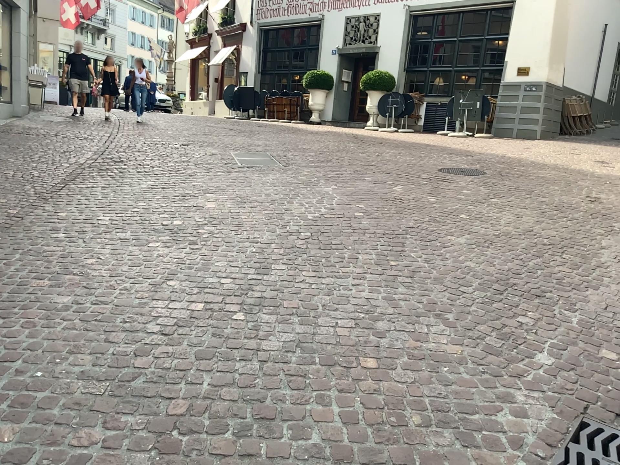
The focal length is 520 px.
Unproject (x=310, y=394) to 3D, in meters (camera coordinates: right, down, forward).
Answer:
(0.02, 0.71, 2.28)

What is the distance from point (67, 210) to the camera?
499 cm

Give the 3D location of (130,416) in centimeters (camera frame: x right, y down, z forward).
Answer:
(-69, 73, 206)

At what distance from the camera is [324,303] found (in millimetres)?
3254

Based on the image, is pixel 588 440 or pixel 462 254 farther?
pixel 462 254

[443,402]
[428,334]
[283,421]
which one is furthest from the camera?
[428,334]

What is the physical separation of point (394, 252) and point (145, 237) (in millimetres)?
2096

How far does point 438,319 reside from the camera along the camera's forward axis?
10.2 feet

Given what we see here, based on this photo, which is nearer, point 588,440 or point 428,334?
point 588,440

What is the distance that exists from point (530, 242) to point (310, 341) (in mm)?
2878

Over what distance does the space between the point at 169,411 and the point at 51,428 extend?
0.44 metres

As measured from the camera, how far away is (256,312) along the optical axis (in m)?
3.05

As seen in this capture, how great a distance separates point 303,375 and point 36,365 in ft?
4.03

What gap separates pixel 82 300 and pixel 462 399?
2.20 metres

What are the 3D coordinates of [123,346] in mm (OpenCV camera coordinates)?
(-909, 569, 2590)

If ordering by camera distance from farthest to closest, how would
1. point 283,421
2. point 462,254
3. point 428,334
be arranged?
point 462,254, point 428,334, point 283,421

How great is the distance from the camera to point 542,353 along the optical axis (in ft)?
9.04

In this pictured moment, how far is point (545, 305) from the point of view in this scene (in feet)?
11.0

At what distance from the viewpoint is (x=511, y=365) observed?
2.62 m

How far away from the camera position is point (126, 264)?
12.1 feet

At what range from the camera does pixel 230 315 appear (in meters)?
3.00

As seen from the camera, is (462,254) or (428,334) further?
(462,254)

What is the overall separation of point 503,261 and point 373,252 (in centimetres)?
105
